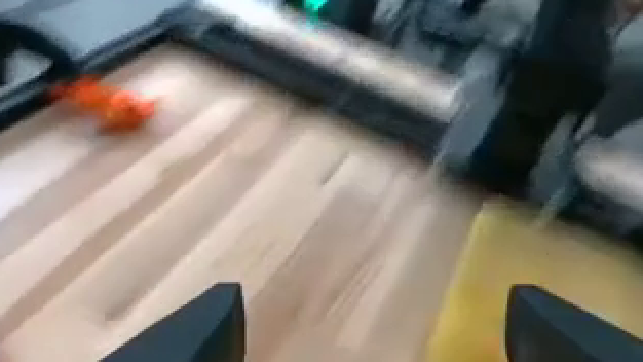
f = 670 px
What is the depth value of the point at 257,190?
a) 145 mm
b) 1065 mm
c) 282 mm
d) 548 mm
d) 548 mm
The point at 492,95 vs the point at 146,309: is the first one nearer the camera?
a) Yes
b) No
b) No
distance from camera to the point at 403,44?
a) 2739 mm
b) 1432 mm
a) 2739 mm
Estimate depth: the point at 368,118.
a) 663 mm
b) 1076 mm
a) 663 mm
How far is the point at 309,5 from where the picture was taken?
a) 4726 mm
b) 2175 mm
b) 2175 mm
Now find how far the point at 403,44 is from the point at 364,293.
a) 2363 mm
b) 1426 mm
a) 2363 mm
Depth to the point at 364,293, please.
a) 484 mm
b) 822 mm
a) 484 mm
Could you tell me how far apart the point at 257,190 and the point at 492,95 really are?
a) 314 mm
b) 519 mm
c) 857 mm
a) 314 mm
